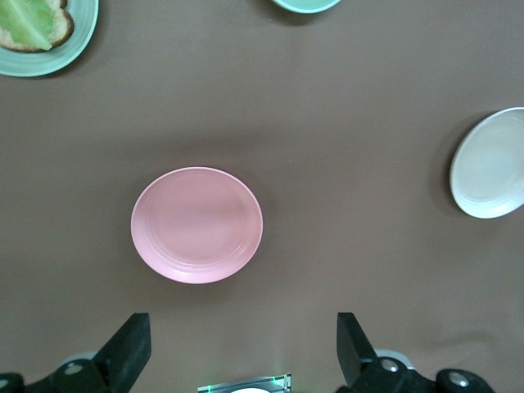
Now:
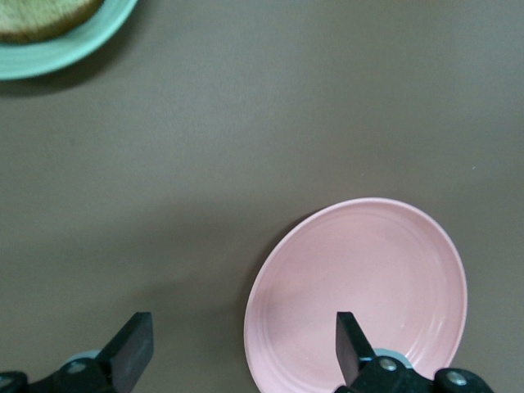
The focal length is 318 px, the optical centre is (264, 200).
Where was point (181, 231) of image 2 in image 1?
[107, 163]
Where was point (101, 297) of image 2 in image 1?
[62, 187]
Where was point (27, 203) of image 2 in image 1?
[26, 132]
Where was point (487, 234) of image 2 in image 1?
[294, 202]
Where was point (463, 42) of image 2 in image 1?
[297, 86]
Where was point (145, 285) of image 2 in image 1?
[85, 186]
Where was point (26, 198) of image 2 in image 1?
[26, 130]
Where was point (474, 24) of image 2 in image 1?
[306, 76]
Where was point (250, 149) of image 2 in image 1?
[151, 126]
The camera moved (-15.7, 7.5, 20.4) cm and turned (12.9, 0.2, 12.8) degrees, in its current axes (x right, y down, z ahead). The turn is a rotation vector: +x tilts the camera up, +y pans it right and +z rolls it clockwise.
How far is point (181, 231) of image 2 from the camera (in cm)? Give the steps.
In image 1: (107, 163)
Lens distortion: small
With the camera's turn undone = (107, 163) rotated by (-12.9, -0.2, -12.8) degrees = (107, 271)
Shift in x = 107 − 181 = -74 px
Pixels from centre = 107 − 264 = -157 px
Depth = (focal length × move right − pixels from centre × move ahead) ÷ shift = (318 × (-15.7) − (-157) × 20.4) ÷ (-74) = (-4992.6 − (-3202.8)) ÷ (-74) = -1789.8 ÷ (-74) = 24.2 cm
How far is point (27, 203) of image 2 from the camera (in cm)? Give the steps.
In image 1: (26, 132)
Lens distortion: small
With the camera's turn undone = (26, 132) rotated by (-12.9, -0.2, -12.8) degrees = (24, 258)
Shift in y = 258 − 203 = 55 px
Pixels from centre = 258 − 200 = 58 px
Depth = (focal length × move down − pixels from centre × move ahead) ÷ shift = (318 × 7.5 − 58 × 20.4) ÷ 55 = (2385 − 1183.2) ÷ 55 = 1201.8 ÷ 55 = 21.9 cm
